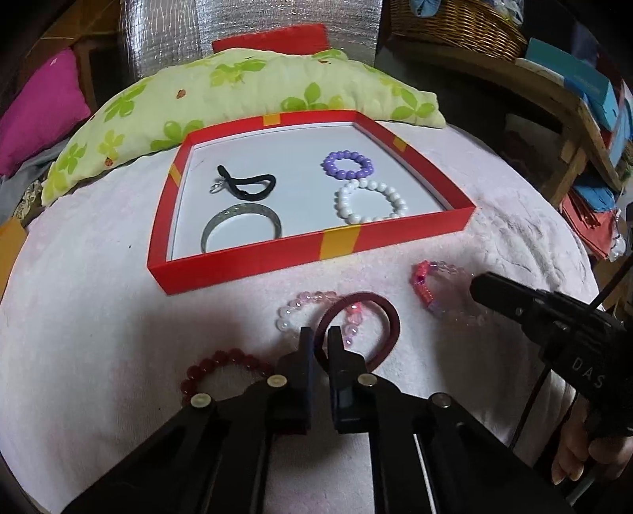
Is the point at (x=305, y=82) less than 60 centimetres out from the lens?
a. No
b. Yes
b.

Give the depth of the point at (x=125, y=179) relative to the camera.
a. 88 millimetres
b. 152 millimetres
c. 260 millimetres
c.

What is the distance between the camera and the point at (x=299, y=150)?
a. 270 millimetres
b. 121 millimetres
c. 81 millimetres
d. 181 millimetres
a.

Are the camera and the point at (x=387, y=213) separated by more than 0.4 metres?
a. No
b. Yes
a.

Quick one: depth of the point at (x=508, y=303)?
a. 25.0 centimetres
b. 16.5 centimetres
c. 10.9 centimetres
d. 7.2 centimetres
c.

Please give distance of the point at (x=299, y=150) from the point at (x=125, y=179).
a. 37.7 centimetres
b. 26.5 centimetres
b.

